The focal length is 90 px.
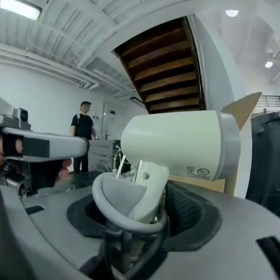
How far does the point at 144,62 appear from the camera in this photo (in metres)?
1.395

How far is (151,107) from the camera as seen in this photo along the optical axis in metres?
2.317

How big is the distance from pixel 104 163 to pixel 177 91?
186.4 centimetres

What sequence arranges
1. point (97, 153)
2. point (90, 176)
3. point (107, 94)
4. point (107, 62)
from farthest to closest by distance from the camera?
point (107, 94)
point (107, 62)
point (97, 153)
point (90, 176)

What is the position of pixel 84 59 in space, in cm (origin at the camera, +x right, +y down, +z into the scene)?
(-105.4, -144.9, 126.6)

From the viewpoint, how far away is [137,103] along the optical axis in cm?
324.5

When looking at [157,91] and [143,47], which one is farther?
[157,91]

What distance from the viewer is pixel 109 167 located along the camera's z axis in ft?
3.105

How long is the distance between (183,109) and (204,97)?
26.20 inches

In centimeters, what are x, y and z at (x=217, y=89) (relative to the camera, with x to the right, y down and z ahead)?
(82.4, -52.7, 74.1)

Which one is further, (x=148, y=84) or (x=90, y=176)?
(x=148, y=84)

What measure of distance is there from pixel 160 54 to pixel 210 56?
2.719 ft

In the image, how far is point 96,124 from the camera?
8.681 feet

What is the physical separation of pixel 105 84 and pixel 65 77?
1132 millimetres

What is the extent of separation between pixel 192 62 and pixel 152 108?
137.3 centimetres

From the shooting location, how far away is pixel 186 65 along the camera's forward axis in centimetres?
122.1

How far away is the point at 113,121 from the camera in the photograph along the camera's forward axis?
314.3 cm

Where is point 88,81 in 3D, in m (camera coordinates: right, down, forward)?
(-1.298, -1.424, 1.960)

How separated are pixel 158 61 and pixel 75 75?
1.812 metres

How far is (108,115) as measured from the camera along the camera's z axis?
9.737 feet

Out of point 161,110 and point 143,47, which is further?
point 161,110

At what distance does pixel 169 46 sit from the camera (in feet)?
3.630

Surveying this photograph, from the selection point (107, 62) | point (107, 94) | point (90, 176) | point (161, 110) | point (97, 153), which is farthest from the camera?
point (107, 94)
